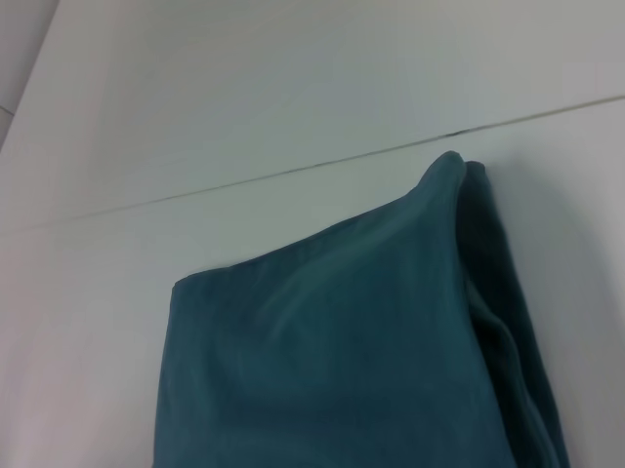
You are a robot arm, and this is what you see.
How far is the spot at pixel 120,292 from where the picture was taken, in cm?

Approximately 53.3 centimeters.

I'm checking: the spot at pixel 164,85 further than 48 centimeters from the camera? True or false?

True.

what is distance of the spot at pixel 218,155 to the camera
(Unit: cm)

Its depth is about 53.2 centimeters.

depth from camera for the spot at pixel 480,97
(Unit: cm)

Roughly 38.9 centimeters from the viewpoint.

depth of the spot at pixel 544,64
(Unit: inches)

The camera is 14.6 inches from the spot at pixel 544,64.

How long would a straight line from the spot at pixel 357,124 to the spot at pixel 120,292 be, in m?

My estimate is 0.262 meters.

